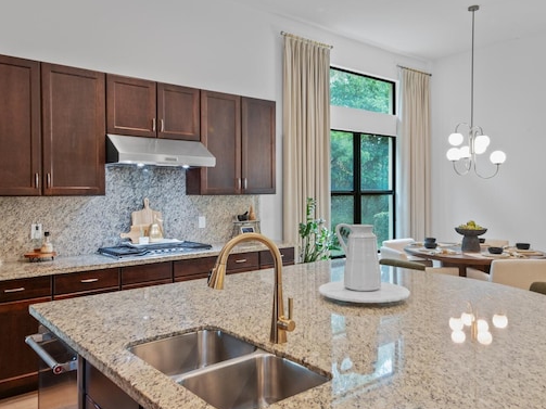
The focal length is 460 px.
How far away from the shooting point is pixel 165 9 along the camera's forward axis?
4.32 meters

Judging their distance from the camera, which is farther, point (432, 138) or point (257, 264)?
point (432, 138)

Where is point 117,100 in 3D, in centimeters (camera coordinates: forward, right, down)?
(366, -124, -83)

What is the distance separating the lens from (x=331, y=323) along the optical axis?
5.24ft

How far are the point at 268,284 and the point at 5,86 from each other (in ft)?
7.71

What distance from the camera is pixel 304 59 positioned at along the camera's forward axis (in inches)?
210

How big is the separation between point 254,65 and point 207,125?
3.86 feet

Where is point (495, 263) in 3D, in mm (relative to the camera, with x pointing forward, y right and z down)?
(3660, 1786, 470)

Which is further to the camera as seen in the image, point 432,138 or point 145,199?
point 432,138

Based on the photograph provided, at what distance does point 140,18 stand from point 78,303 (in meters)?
3.08

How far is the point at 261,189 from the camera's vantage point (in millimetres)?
4621

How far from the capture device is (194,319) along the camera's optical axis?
5.48 ft

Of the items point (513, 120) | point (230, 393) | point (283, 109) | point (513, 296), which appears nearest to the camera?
point (230, 393)

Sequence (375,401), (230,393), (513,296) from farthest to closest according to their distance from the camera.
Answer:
(513,296)
(230,393)
(375,401)

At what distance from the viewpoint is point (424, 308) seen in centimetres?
179

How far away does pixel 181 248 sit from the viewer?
3.89m

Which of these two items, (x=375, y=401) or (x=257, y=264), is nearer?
(x=375, y=401)

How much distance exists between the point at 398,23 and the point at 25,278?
4759 millimetres

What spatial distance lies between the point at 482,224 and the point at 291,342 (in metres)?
5.94

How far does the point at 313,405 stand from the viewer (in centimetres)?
101

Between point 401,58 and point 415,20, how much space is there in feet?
4.41

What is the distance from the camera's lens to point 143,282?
3.50 meters

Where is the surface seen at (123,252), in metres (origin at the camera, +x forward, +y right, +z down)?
(3.57, -1.17, 0.37)
